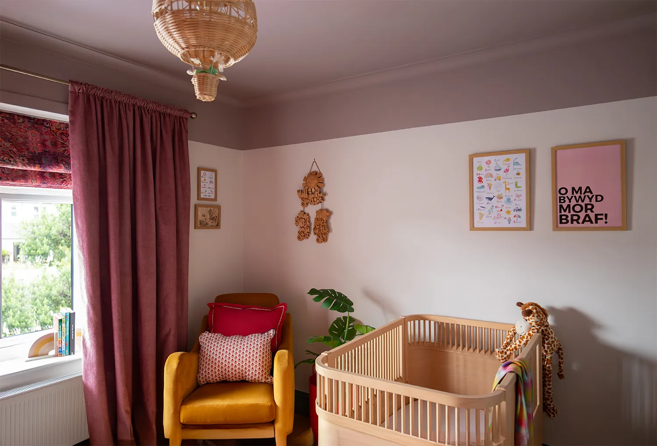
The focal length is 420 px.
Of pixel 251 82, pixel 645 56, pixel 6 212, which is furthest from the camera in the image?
pixel 251 82

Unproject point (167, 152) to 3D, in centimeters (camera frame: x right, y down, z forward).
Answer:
(-111, -49, 288)

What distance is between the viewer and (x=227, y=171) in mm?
3512

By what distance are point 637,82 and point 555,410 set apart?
5.79ft

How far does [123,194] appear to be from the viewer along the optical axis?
2623 millimetres

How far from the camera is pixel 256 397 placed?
7.95ft

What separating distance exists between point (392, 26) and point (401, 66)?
599 millimetres

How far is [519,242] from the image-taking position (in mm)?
2471

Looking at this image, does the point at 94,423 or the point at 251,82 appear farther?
the point at 251,82

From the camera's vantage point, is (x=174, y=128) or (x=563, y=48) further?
(x=174, y=128)

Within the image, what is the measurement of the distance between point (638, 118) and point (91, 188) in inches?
120

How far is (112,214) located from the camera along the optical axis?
2521 mm

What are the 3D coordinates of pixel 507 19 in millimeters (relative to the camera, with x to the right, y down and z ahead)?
(928, -1053, 2156)

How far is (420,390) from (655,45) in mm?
2093

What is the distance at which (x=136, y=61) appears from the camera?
2.68 m

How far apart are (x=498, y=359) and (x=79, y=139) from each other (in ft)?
8.73

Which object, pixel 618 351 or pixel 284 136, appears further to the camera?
pixel 284 136

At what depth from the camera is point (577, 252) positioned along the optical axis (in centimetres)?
232

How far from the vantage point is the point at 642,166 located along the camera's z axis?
2164mm

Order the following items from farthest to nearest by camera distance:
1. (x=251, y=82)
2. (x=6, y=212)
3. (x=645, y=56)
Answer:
1. (x=251, y=82)
2. (x=6, y=212)
3. (x=645, y=56)

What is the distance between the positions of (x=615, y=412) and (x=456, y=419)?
4.42ft

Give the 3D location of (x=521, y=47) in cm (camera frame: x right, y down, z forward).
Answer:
(112, -102, 243)

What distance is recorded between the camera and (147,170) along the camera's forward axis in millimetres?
2750
